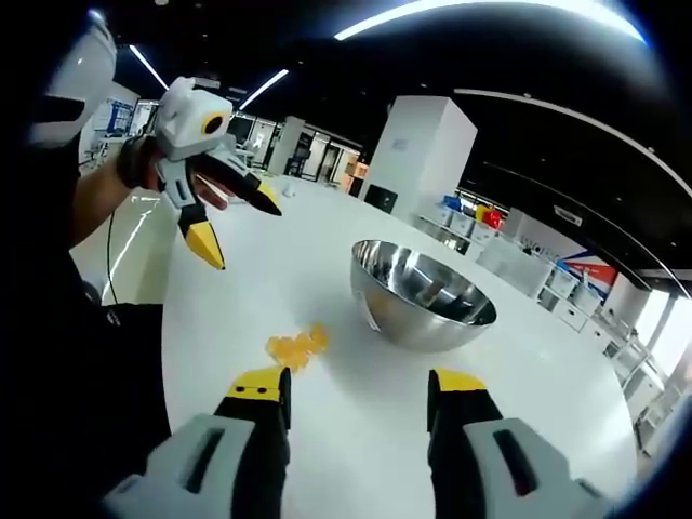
Q: Identify the one closer to the camera: point (437,95) or point (439,309).
A: Checking point (437,95) against point (439,309), the one with less depth is point (439,309).
Q: Let me know the depth of point (197,285). Give it in meters.
A: Relative to the camera, point (197,285) sits at a depth of 0.23 m.
Q: Estimate how far from the lens point (337,164) is. Give it in meters.
A: In this image, the depth of point (337,164) is roughly 5.59 m.
Q: distance camera point (395,254)
Give it in meters.
A: In this image, the depth of point (395,254) is roughly 0.34 m.
Q: Which is further off, point (439,175) or point (247,92)?
A: In this photo, of point (439,175) and point (247,92), the more distant one is point (247,92).
